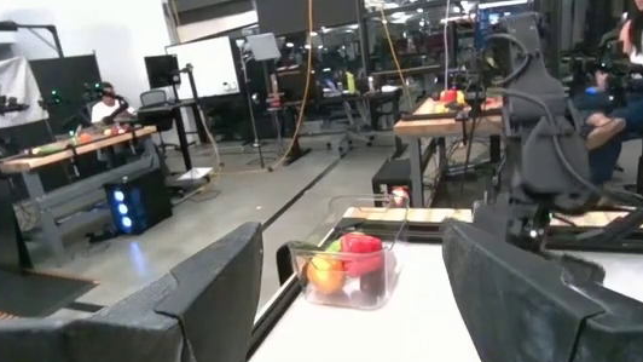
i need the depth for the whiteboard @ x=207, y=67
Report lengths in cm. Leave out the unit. 460.2
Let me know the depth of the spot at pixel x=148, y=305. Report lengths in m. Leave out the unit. 0.062
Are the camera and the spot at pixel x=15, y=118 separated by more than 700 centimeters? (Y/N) N
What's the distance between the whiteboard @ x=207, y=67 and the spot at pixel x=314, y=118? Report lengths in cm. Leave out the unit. 146.8
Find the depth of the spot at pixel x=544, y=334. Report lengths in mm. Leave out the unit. 67
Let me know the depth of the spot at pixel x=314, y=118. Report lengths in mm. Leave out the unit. 5109
